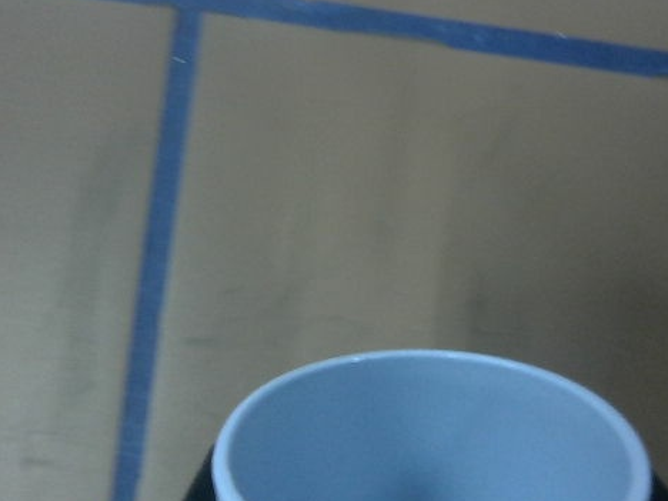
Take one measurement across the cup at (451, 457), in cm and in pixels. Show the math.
True size ~ 9.0 cm
Edges: (214, 457), (645, 457)
Apparent size = 645 - 214 = 431 px
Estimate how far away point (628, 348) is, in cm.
23.2
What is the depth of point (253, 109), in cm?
23.3
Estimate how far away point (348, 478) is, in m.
0.16
